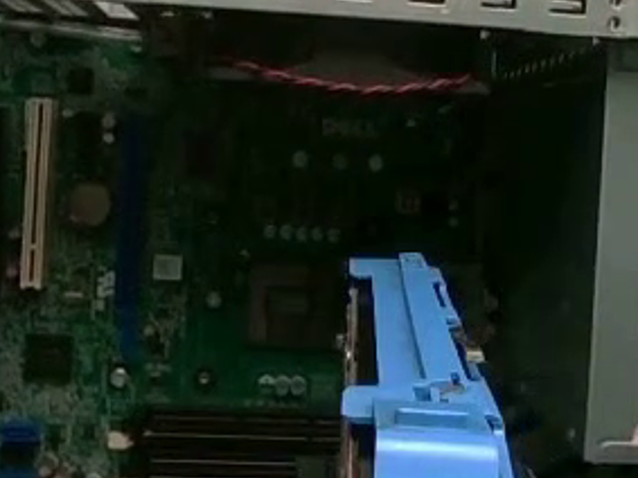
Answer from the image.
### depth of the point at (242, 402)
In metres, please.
0.430m

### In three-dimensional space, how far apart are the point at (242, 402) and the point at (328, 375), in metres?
0.042m

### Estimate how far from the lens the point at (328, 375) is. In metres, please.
0.430m

